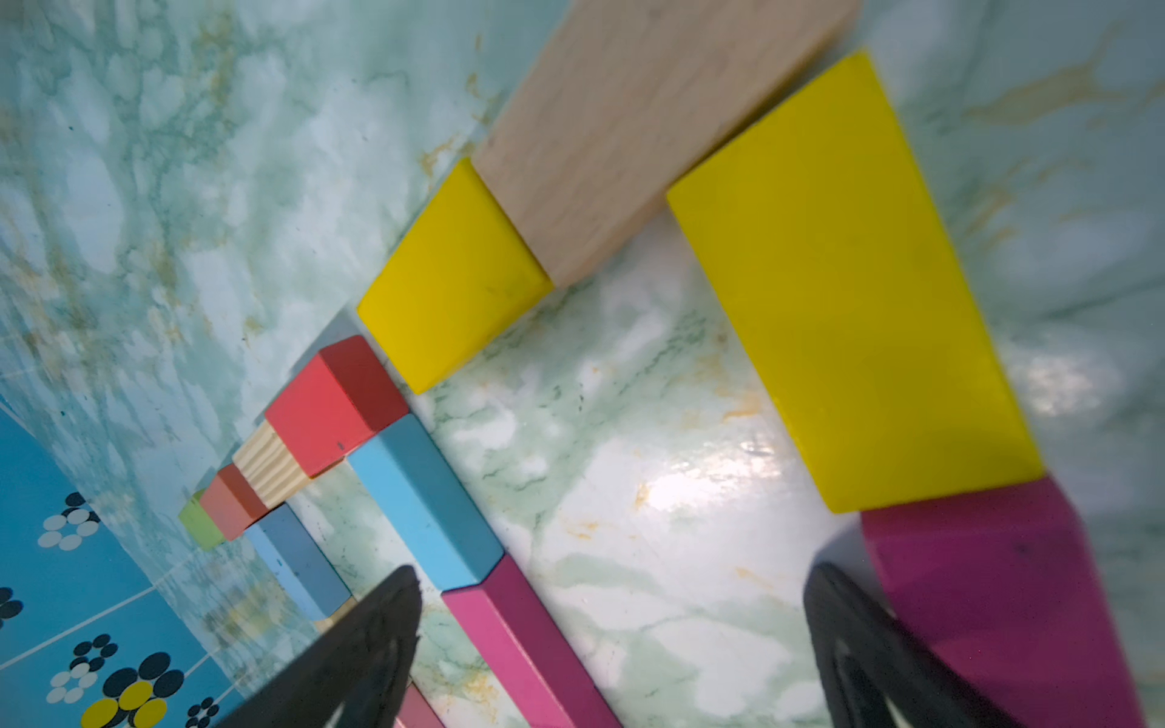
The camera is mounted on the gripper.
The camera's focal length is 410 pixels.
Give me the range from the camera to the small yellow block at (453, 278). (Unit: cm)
Close to 9.0 cm.
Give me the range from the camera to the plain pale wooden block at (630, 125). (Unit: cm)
Close to 6.5 cm.
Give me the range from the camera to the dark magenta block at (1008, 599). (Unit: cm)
Close to 6.2 cm.
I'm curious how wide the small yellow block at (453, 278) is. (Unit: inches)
I'd say 1.2 in.
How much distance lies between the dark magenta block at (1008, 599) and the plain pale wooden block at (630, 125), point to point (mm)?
About 90 mm apart.
